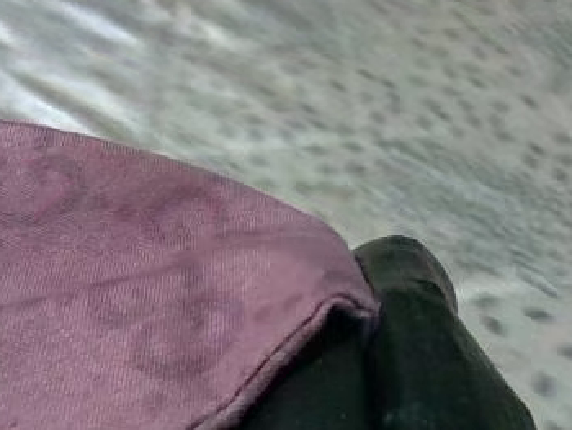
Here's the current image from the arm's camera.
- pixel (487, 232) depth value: 26.4 cm
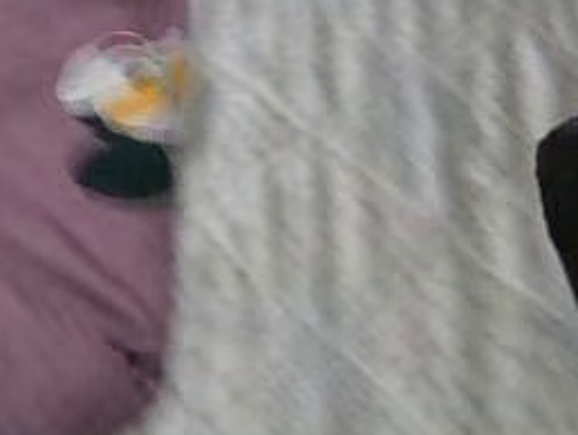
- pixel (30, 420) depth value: 37.7 cm
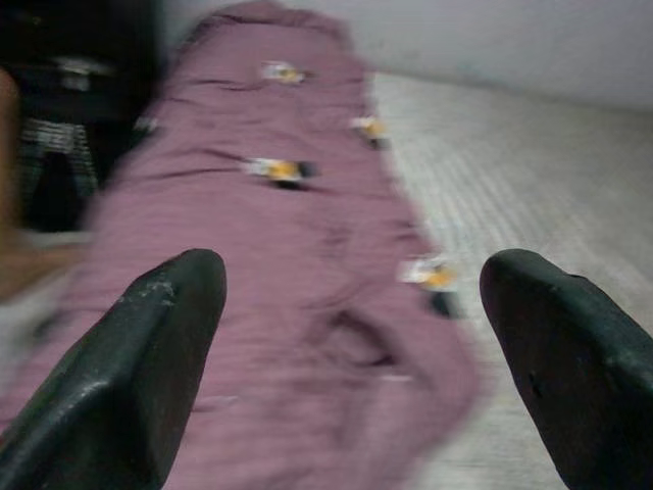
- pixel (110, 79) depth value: 101.1 cm
